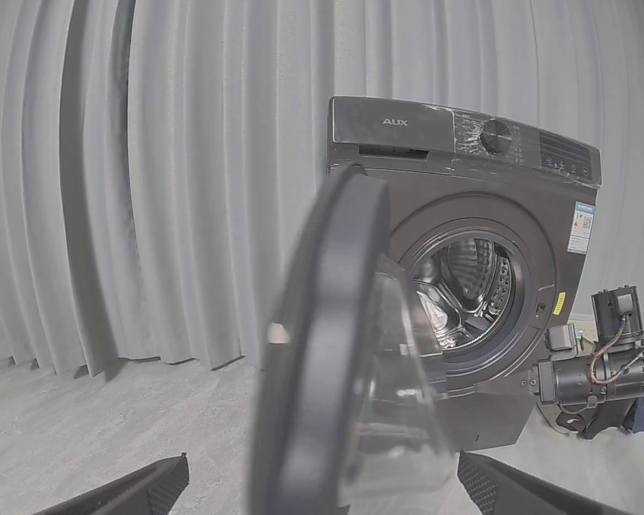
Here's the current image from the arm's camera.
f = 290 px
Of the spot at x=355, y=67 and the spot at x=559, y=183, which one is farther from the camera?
The spot at x=355, y=67
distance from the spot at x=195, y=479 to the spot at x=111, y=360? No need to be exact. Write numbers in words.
Seventy-four centimetres
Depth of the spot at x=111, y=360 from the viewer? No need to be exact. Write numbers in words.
One hundred centimetres
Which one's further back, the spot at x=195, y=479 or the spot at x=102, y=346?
The spot at x=102, y=346
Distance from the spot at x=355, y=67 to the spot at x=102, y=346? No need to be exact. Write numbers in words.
One hundred forty-one centimetres
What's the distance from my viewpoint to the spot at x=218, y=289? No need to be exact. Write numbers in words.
One hundred six centimetres
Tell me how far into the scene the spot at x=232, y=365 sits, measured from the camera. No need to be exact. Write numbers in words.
One hundred ten centimetres
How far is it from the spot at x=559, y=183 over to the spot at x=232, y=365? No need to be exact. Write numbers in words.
One hundred twenty-one centimetres
